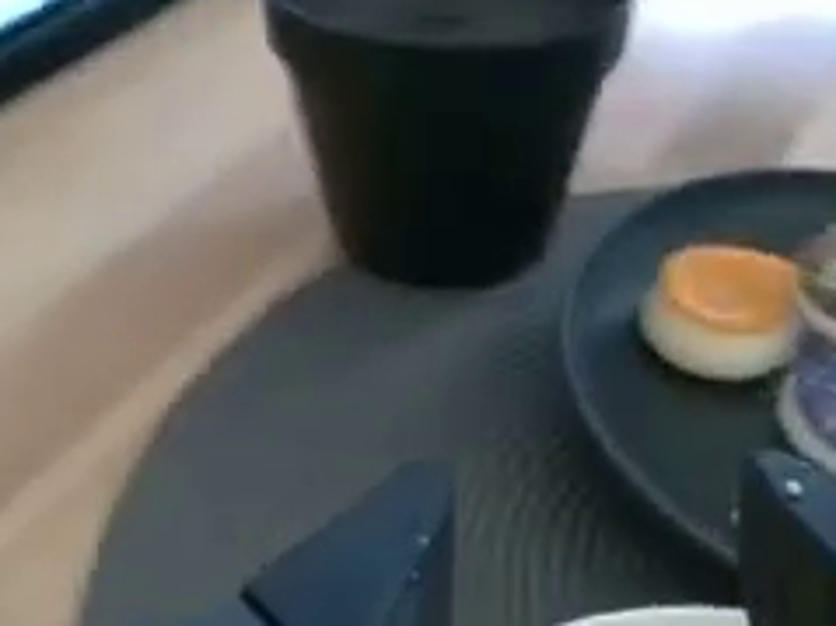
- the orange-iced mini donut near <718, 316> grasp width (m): 0.05
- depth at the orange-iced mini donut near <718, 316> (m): 0.35
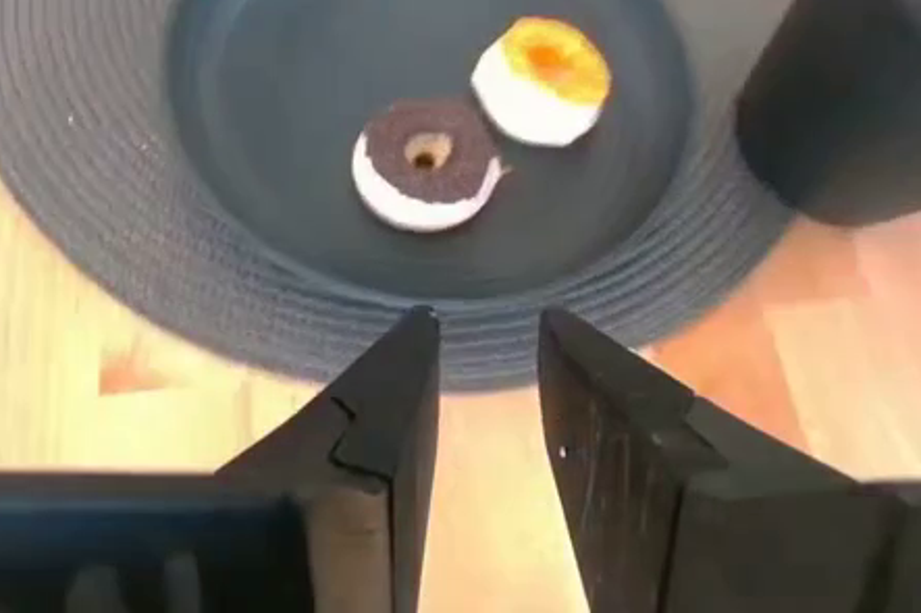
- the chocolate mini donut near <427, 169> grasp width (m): 0.05
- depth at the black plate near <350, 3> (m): 0.28
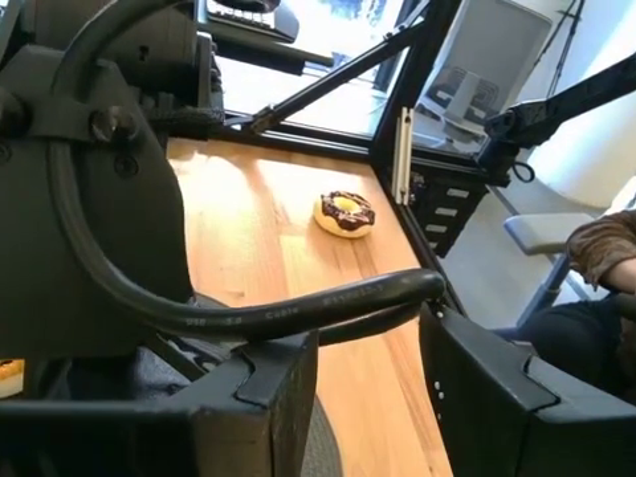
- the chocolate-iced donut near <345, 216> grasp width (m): 0.08
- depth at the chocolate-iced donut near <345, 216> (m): 0.55
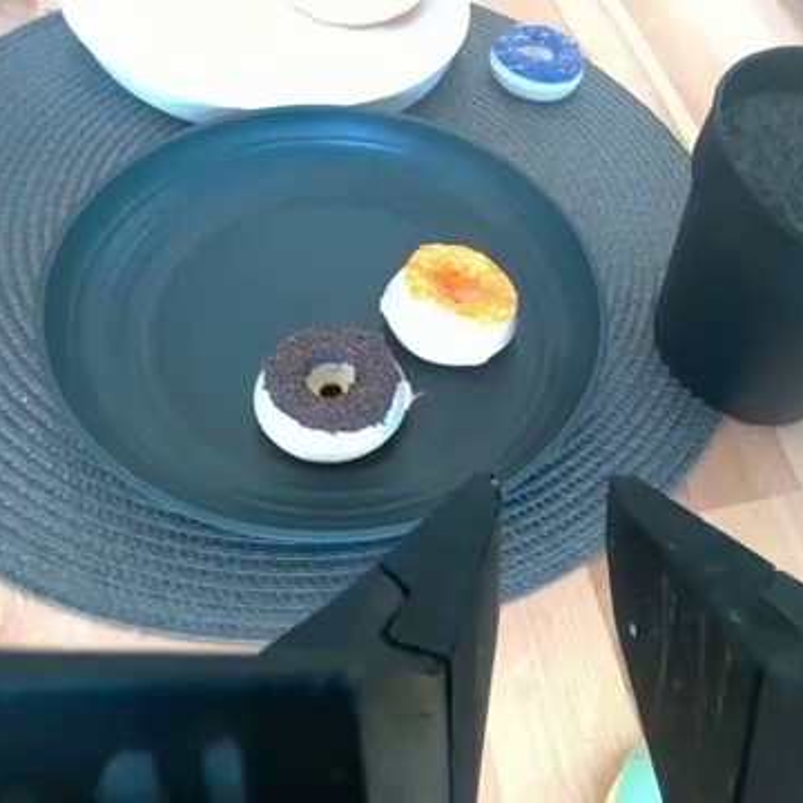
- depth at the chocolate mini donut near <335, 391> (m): 0.25
